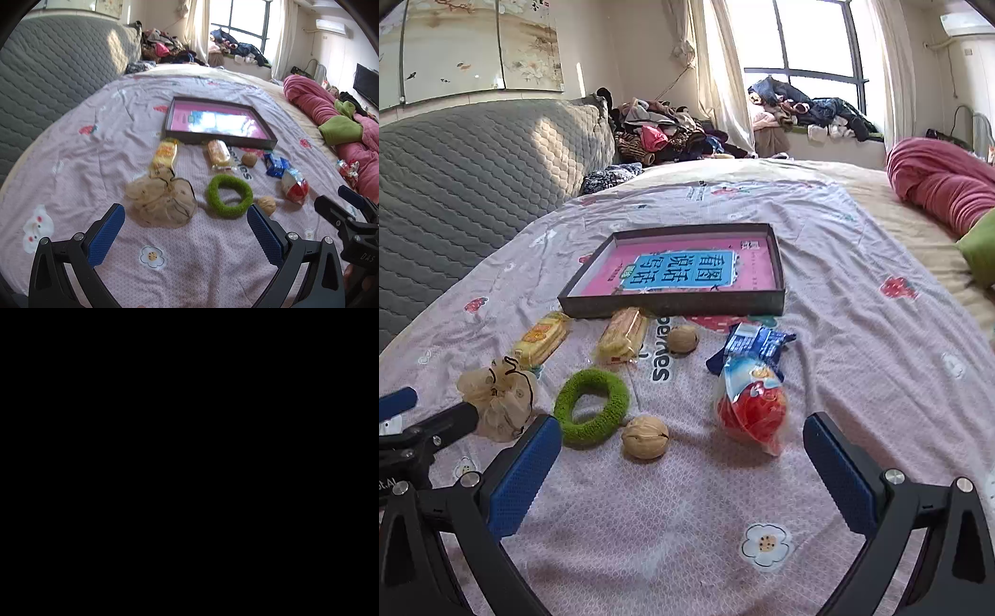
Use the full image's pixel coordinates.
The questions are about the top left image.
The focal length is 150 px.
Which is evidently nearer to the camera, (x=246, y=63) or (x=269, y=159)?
(x=269, y=159)

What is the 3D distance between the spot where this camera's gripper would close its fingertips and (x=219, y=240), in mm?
93

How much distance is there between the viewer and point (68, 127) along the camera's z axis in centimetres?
34.3

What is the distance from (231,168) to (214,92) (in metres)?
0.48

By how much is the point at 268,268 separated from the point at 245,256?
0.04m

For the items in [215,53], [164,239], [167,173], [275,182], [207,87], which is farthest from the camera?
[215,53]

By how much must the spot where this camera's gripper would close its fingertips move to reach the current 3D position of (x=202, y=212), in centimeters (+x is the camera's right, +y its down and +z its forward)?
(2.3, 4.0, 8.0)

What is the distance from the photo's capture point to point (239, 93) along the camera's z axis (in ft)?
2.09

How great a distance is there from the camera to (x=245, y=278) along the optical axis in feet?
0.44

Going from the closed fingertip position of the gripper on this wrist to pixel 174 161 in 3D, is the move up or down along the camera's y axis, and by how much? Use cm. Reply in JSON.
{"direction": "up", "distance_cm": 3.6}

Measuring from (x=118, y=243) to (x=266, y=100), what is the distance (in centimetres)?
87.3

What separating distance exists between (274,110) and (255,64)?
2.54 metres

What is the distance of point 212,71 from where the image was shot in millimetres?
1200

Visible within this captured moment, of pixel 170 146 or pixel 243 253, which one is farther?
pixel 170 146

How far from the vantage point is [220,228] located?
0.19m

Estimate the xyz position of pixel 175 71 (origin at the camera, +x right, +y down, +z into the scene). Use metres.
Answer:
(-0.099, -0.741, 1.036)

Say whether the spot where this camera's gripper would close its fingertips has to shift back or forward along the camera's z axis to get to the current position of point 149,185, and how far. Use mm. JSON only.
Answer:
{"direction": "forward", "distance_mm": 60}

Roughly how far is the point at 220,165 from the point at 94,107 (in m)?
0.50

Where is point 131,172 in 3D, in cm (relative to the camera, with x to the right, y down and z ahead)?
(-10.2, 1.8, 25.6)

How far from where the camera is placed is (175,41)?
1.54m

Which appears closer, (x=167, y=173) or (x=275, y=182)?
(x=167, y=173)

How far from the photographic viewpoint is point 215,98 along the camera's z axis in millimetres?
567

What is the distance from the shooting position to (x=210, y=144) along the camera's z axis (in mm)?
318

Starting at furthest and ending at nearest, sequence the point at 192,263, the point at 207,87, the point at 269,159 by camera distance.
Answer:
1. the point at 207,87
2. the point at 269,159
3. the point at 192,263

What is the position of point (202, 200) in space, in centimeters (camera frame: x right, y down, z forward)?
(2.4, 6.0, 22.5)

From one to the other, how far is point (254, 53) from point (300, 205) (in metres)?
3.11

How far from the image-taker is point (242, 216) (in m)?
0.20
